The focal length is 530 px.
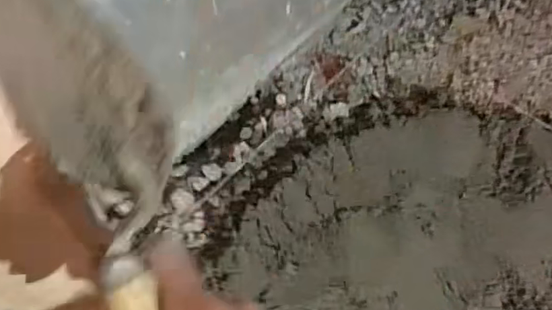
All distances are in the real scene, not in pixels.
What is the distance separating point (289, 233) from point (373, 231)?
0.388 feet

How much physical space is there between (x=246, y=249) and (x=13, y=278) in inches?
14.01

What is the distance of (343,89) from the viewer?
3.075 ft

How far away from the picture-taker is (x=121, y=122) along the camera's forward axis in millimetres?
259

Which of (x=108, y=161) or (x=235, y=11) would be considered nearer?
(x=108, y=161)

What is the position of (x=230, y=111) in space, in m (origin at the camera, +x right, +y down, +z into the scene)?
(-0.078, -0.073, 0.931)

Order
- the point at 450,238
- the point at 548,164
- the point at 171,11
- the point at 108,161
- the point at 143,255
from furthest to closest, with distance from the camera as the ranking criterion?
the point at 548,164 → the point at 450,238 → the point at 171,11 → the point at 108,161 → the point at 143,255

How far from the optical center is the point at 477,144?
854mm

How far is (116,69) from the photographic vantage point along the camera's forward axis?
24.8cm

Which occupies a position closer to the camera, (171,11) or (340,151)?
(171,11)

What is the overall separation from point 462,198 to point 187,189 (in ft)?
1.374

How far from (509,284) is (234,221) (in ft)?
1.261

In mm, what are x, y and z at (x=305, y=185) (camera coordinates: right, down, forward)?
(44, 46, 786)

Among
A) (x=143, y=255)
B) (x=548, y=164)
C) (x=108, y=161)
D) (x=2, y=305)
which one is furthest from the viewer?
(x=548, y=164)

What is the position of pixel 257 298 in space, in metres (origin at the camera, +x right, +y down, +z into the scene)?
(-0.024, 0.193, 0.695)

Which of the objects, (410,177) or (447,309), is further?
(410,177)

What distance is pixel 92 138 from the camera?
27.5 cm

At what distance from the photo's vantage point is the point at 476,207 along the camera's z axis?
2.521ft

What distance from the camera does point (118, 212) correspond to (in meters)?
0.809

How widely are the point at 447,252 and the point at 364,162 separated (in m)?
0.183

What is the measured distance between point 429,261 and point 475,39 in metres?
0.487

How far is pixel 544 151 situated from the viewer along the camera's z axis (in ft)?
2.727

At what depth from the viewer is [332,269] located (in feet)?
2.285
